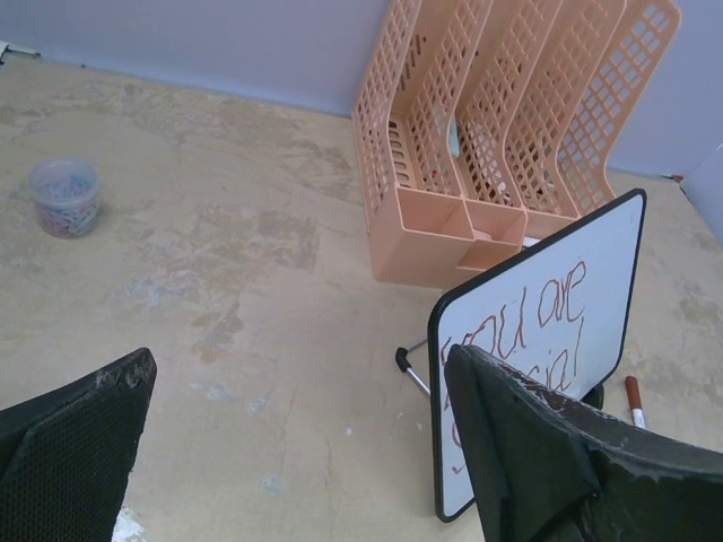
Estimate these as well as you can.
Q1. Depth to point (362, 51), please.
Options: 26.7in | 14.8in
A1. 26.7in

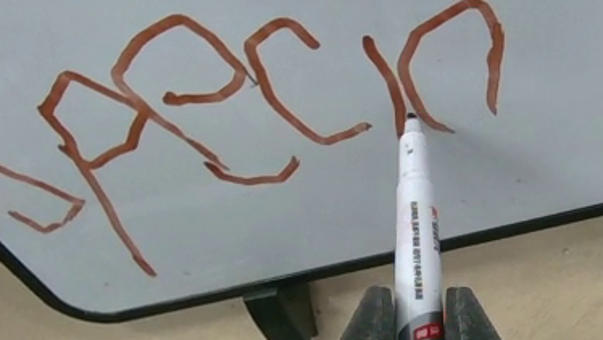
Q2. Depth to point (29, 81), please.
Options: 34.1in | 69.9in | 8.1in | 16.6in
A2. 8.1in

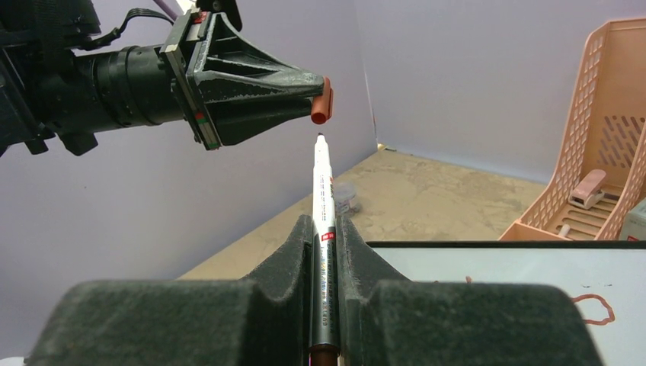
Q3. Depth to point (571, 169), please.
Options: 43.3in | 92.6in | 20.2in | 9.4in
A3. 20.2in

